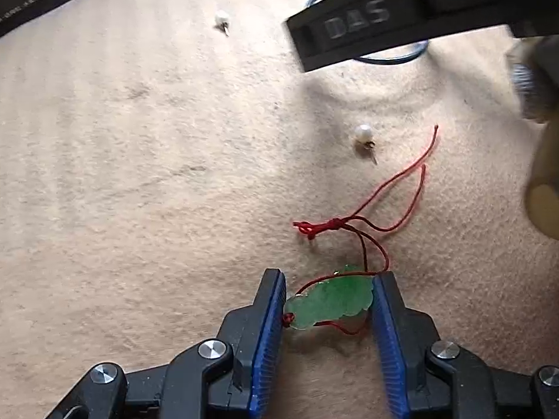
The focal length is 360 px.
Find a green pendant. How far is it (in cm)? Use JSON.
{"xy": [339, 297], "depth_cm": 12.3}
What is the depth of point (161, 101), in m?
0.164
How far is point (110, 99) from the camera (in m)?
0.162
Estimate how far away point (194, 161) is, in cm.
15.0
